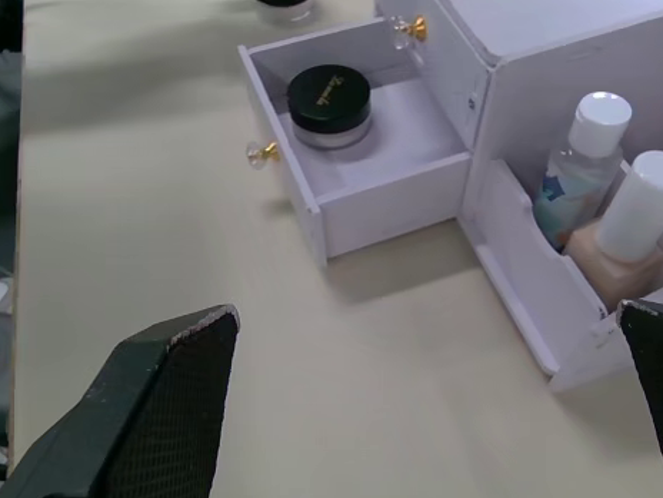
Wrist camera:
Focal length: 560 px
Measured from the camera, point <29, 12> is 50.3 centimetres away.
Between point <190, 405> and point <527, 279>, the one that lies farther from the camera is point <527, 279>.
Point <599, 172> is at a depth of 25.2 centimetres.
